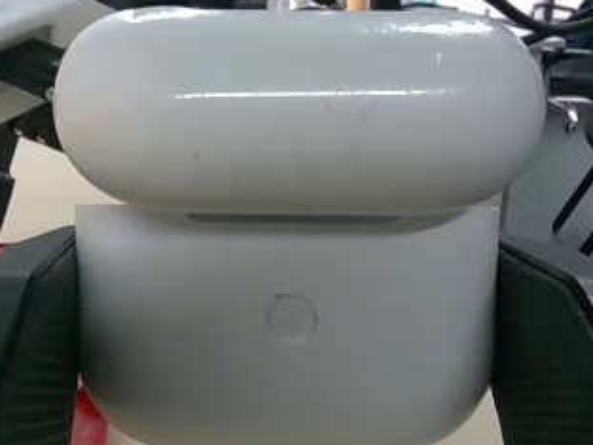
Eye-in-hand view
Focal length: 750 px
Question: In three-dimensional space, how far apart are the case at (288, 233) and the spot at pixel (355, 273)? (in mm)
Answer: That's roughly 9 millimeters.

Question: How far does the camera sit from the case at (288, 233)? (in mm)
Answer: Approximately 84 millimeters.

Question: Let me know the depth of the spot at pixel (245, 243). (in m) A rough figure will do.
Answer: Roughly 0.08 meters from the viewpoint.

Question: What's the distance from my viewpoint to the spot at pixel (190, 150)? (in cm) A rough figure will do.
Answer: About 8 centimeters from the camera.

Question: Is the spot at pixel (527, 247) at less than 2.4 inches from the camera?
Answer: no

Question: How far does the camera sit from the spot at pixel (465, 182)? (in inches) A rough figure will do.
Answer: Close to 3 inches.

